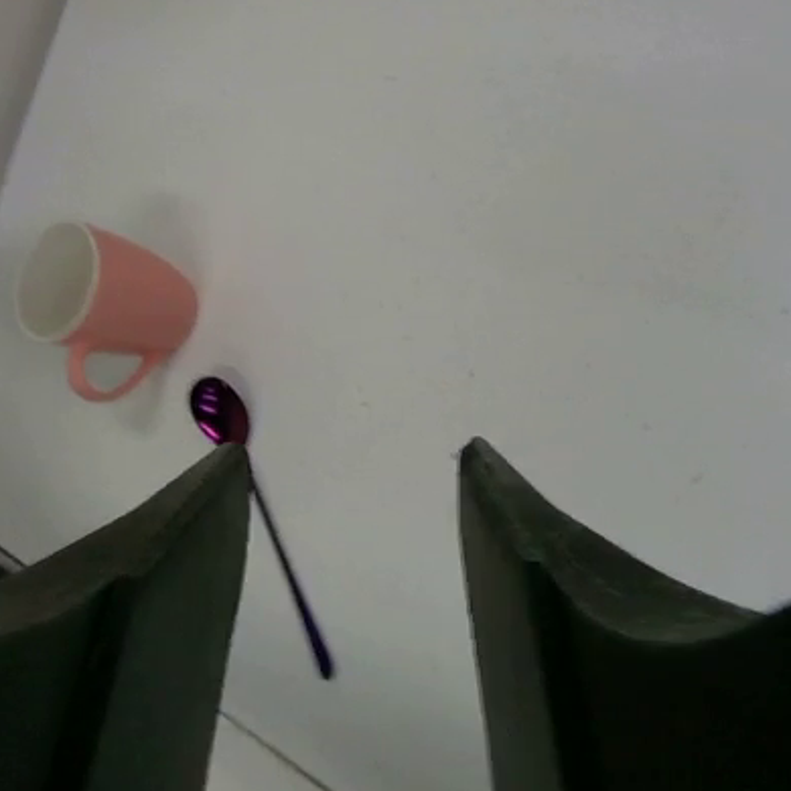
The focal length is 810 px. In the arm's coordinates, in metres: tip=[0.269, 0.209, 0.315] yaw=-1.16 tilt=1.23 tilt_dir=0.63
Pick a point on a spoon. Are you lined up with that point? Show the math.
Spoon: pixel (222, 416)
Going straight down, the gripper lands at: (684, 538)
Gap right in the picture ≈ -0.275 m
Gap up in the picture ≈ 0.087 m
Picture right, in the arm's axes = (cos(yaw), sin(yaw)) = (cos(-1.16), sin(-1.16)) = (0.399, -0.917)
Picture up, in the arm's axes = (-sin(yaw), cos(yaw)) = (0.917, 0.399)
Move = gap right × picture right + gap up × picture up = -0.275 × (0.399, -0.917) + 0.087 × (0.917, 0.399) = (-0.030, 0.287) m
Goal = tip + move = (0.269, 0.209) + (-0.030, 0.287) = (0.239, 0.496) m
Distance to move = √((-0.030)² + 0.287²) = 0.289 m
Lined up (within 0.02 m)? 0.289 ≥ 0.02, so no
